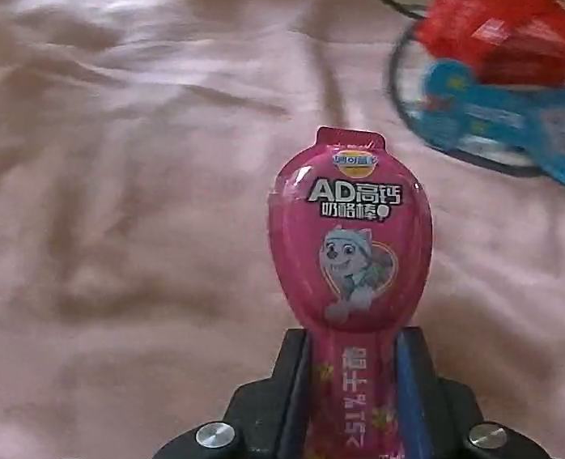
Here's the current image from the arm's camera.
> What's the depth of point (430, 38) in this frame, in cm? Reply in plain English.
The estimated depth of point (430, 38) from the camera is 20.1 cm.
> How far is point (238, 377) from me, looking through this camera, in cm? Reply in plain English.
The estimated depth of point (238, 377) from the camera is 12.6 cm.
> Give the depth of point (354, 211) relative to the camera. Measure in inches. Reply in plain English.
Relative to the camera, point (354, 211) sits at a depth of 4.9 in.
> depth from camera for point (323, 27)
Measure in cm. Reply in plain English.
The range from the camera to point (323, 27) is 21.5 cm.
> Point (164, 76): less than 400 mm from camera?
yes
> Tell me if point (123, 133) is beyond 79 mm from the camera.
yes
